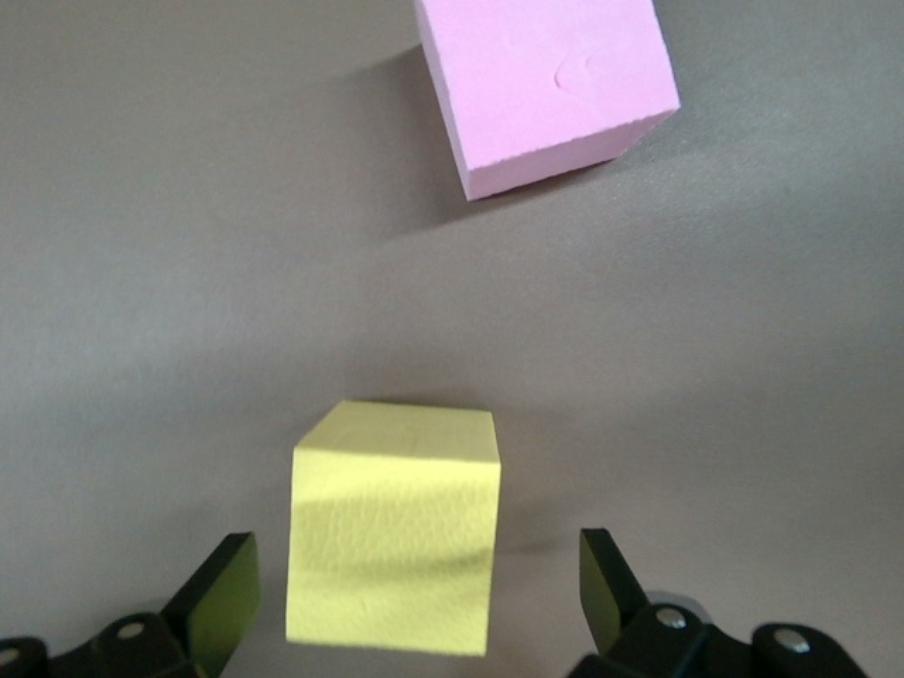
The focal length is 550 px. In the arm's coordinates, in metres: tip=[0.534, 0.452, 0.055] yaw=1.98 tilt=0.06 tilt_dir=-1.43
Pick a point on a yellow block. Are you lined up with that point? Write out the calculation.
Yellow block: at (393, 480)
Going straight down, the gripper lands at: (419, 540)
Error right in the image ≈ -0.006 m
Error up in the image ≈ 0.020 m
Image right, in the arm's axes = (cos(yaw), sin(yaw)) = (cos(1.98), sin(1.98)) = (-0.398, 0.917)
Image up, in the arm's axes = (-sin(yaw), cos(yaw)) = (-0.917, -0.398)
Move = error right × image right + error up × image up = -0.006 × (-0.398, 0.917) + 0.020 × (-0.917, -0.398) = (-0.016, -0.013) m
Target = tip + move = (0.534, 0.452) + (-0.016, -0.013) = (0.518, 0.439) m
Distance to move = √((-0.016)² + (-0.013)²) = 0.021 m
Lined up (within 0.02 m)? 0.021 ≥ 0.02, so no
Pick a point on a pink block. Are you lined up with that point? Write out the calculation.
Pink block: at (551, 85)
Going straight down, the gripper lands at: (419, 540)
Error right in the image ≈ 0.038 m
Error up in the image ≈ 0.128 m
Image right, in the arm's axes = (cos(yaw), sin(yaw)) = (cos(1.98), sin(1.98)) = (-0.398, 0.917)
Image up, in the arm's axes = (-sin(yaw), cos(yaw)) = (-0.917, -0.398)
Move = error right × image right + error up × image up = 0.038 × (-0.398, 0.917) + 0.128 × (-0.917, -0.398) = (-0.133, -0.016) m
Target = tip + move = (0.534, 0.452) + (-0.133, -0.016) = (0.401, 0.436) m
Distance to move = √((-0.133)² + (-0.016)²) = 0.134 m
Lined up (within 0.02 m)? 0.134 ≥ 0.02, so no
